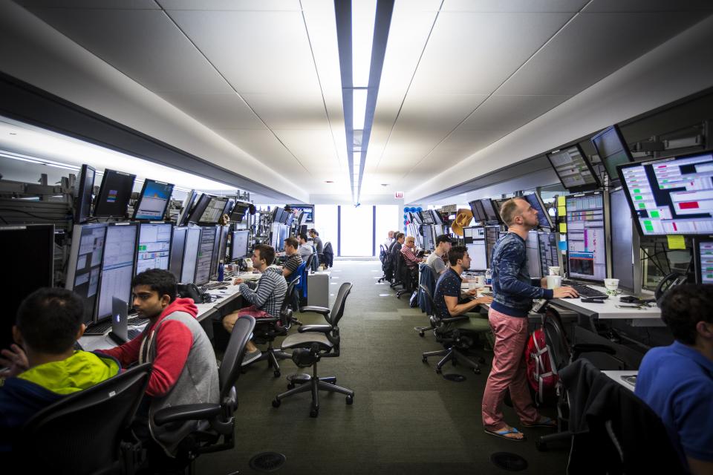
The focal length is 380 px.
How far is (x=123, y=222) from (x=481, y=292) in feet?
10.3

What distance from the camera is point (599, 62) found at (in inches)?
118

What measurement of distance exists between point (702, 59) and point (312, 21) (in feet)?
8.19

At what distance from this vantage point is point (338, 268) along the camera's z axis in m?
12.9

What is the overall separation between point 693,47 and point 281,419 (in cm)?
375

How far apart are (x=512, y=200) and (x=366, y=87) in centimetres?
156

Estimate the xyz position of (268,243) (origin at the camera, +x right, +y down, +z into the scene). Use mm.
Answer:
(-1721, 109, 7332)

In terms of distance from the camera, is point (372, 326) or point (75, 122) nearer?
point (75, 122)

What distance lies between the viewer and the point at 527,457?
7.28 ft

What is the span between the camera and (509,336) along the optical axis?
240 centimetres

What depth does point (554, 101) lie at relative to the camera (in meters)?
3.93

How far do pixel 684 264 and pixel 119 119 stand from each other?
4644 millimetres

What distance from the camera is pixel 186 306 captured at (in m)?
1.79

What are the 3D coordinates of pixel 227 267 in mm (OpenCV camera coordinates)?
(-1698, 396, 4941)

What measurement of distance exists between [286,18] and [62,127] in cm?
227

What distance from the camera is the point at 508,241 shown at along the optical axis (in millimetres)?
2426

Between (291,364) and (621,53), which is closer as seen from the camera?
(621,53)

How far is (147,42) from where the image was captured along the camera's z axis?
2703 mm

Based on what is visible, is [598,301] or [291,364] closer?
[598,301]

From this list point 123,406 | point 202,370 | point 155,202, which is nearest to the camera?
point 123,406

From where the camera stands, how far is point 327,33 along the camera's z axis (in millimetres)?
2582

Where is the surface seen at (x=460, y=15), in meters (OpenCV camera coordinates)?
(0.65, -1.39, 2.34)

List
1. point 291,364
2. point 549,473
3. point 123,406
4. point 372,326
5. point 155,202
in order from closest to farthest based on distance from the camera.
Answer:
1. point 123,406
2. point 549,473
3. point 155,202
4. point 291,364
5. point 372,326
